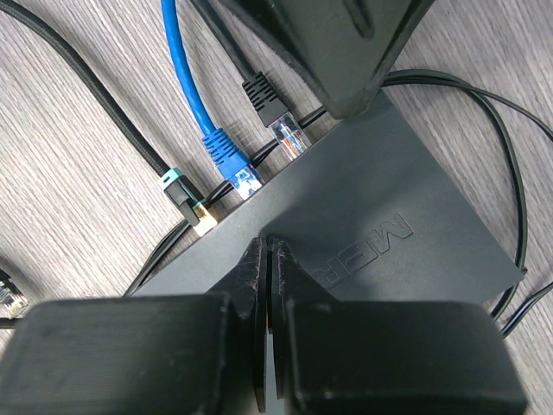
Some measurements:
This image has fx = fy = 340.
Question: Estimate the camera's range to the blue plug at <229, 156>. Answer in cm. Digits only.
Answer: 15.4

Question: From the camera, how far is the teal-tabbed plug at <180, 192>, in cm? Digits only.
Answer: 16.0

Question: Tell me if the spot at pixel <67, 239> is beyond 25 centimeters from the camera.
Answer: No.

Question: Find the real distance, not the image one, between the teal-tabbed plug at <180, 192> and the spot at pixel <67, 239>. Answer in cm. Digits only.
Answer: 9.2

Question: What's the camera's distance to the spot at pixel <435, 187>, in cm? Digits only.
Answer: 13.6

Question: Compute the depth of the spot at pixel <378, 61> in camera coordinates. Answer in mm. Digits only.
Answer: 103

